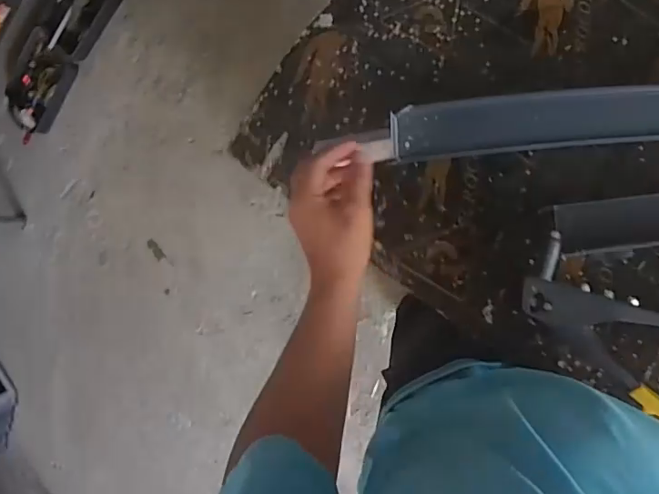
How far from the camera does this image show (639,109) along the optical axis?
481 mm

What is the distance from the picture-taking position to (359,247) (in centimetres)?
46.1

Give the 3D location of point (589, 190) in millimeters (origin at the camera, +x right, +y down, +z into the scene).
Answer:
(251, -58, 506)

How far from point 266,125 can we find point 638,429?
1.612 feet

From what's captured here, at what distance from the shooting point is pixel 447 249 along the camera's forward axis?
1.799ft

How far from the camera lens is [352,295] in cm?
45.9

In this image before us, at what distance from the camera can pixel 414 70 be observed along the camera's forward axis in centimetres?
56.8

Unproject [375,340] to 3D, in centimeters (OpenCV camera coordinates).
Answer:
(10.7, 22.0, 133.6)

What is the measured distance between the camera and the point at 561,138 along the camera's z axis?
513 mm

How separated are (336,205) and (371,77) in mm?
189

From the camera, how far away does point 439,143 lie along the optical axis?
545mm

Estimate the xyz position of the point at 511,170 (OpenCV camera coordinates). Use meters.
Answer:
(0.178, -0.077, 0.534)

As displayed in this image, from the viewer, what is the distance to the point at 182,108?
161.7 centimetres

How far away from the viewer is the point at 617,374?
47.8cm

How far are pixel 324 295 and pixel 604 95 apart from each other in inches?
13.02
